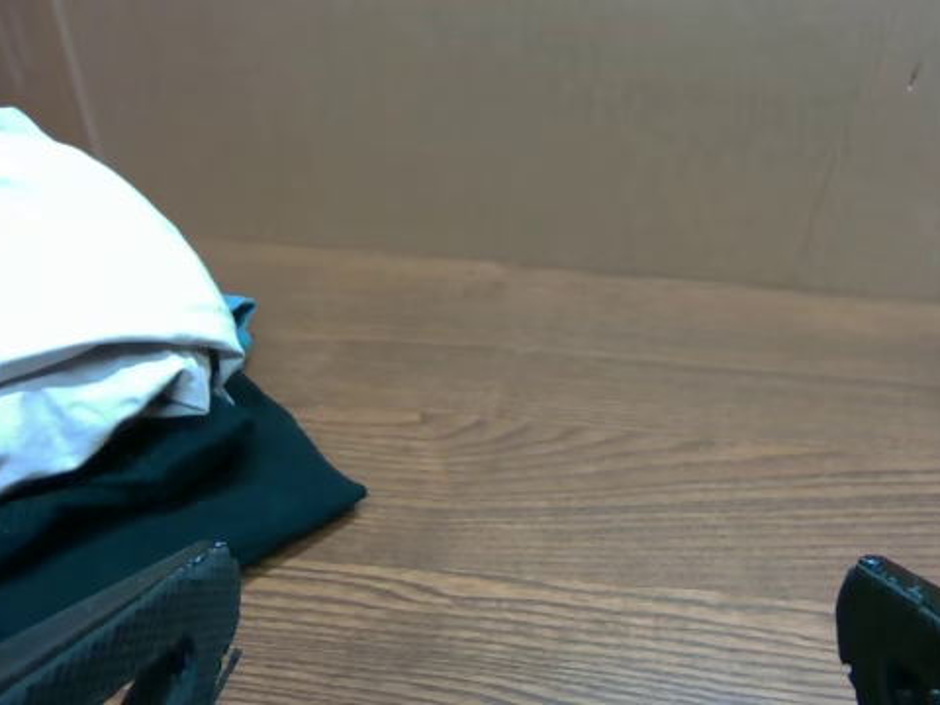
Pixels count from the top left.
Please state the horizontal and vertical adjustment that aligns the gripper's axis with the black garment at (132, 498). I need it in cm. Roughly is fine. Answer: It's 17 cm to the left and 9 cm down in the gripper's frame.
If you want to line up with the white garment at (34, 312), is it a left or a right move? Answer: Left, no doubt.
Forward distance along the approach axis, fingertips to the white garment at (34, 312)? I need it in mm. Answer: Approx. 149 mm.
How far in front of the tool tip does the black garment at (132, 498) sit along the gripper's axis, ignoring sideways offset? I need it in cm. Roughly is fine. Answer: I'd say 13 cm.
